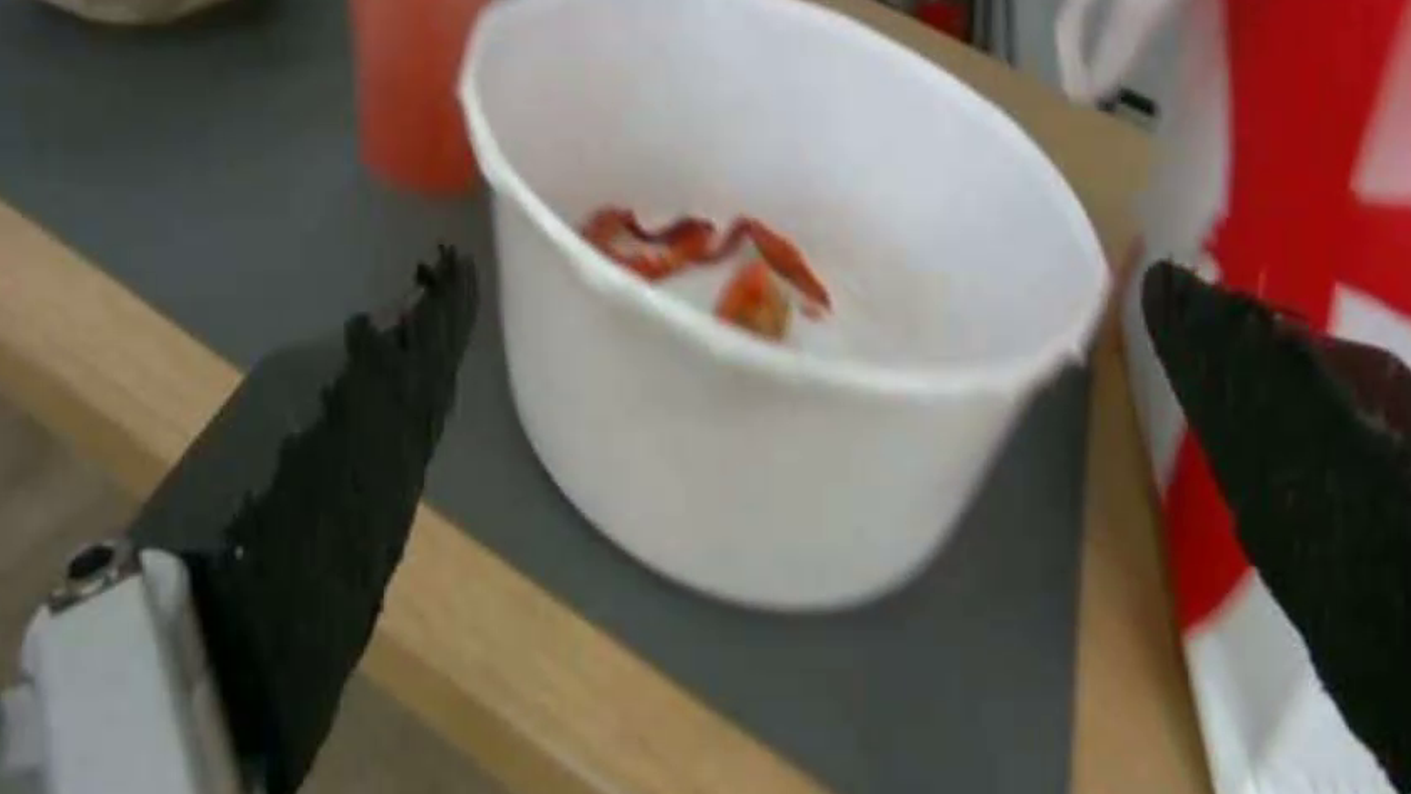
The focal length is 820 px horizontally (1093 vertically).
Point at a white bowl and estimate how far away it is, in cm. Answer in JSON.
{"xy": [776, 474], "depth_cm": 23.4}
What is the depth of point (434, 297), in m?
0.112
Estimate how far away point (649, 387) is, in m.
0.227
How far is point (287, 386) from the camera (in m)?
0.089
